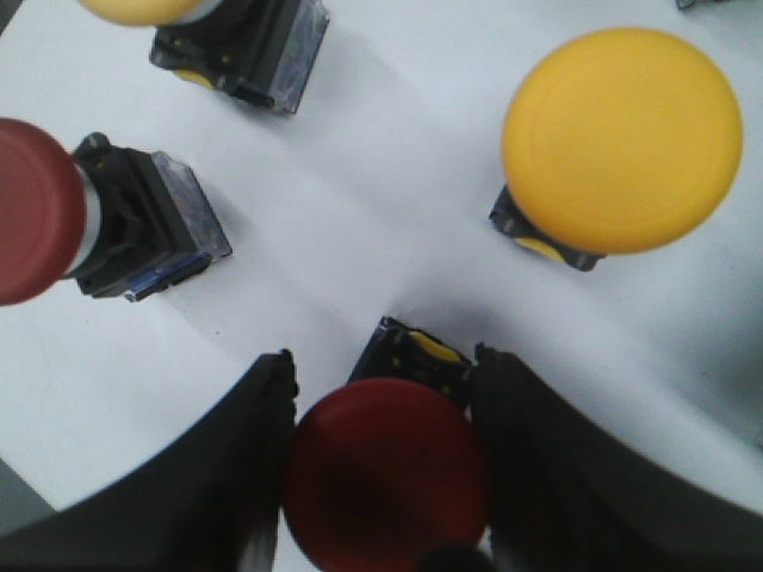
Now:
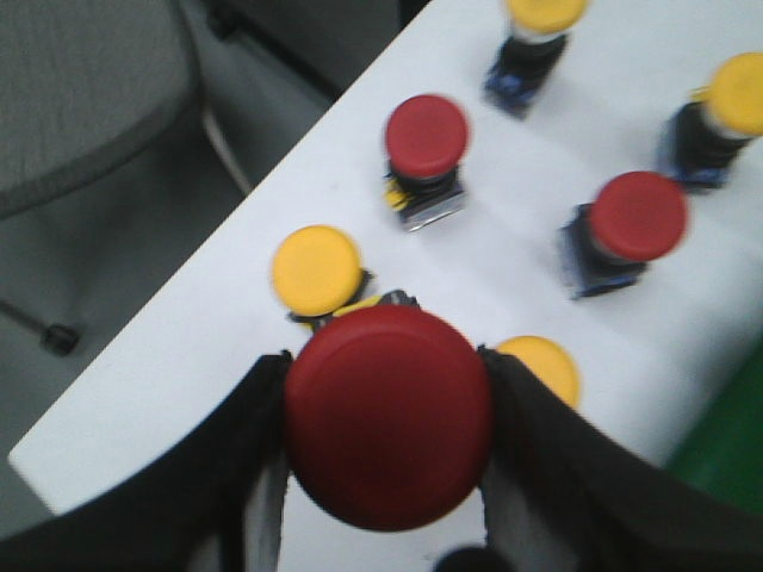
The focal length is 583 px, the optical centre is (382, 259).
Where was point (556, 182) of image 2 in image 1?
out of view
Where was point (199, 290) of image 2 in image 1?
[47, 45]
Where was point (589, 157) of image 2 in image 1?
out of view
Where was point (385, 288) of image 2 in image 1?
[344, 20]
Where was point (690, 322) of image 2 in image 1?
out of view
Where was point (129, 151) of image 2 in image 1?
out of view
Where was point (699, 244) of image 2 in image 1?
out of view
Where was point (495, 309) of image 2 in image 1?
[535, 40]
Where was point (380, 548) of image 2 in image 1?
hidden
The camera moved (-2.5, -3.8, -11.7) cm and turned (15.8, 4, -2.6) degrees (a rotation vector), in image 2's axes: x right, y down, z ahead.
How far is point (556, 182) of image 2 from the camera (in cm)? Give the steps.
Match in image 1: out of view, so can't triangulate
Depth ~ 32.0 cm
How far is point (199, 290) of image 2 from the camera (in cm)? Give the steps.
Match in image 1: (47, 45)
Lens distortion: small
Corrected for the turn = (47, 45) rotated by (-15.8, -4, 2.6) degrees = (21, 194)
Disparity in x = 21 - 199 = -178 px
Pixels from centre = 21 - 382 = -361 px
Depth = (focal length * move right - pixels from centre * move ahead) / disparity = (583 * (-2.5) - (-361) * (-11.7)) / (-178) = (-1457.5 - 4223.7) / (-178) = -5681.2 / (-178) = 31.9 cm
